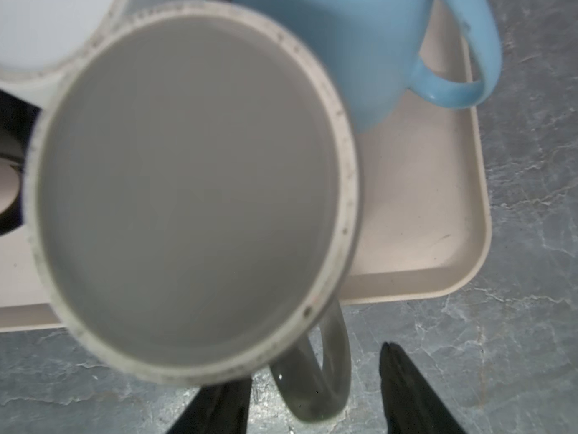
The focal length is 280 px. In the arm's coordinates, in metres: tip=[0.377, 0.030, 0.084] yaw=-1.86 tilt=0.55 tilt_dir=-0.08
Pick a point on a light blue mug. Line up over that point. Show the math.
Light blue mug: at (335, 26)
Spot straight below the gripper: (327, 296)
Offset right in the image ≈ 0.009 m
Offset up in the image ≈ 0.097 m
Image right, in the arm's axes = (cos(yaw), sin(yaw)) = (cos(-1.86), sin(-1.86)) = (-0.285, -0.958)
Image up, in the arm's axes = (-sin(yaw), cos(yaw)) = (0.958, -0.285)
Move = offset right × image right + offset up × image up = 0.009 × (-0.285, -0.958) + 0.097 × (0.958, -0.285) = (0.090, -0.036) m
Goal = tip + move = (0.377, 0.030) + (0.090, -0.036) = (0.467, -0.006) m
Distance to move = √(0.090² + (-0.036)²) = 0.097 m
Lined up before the move (within 0.02 m)? 0.097 ≥ 0.02, so no
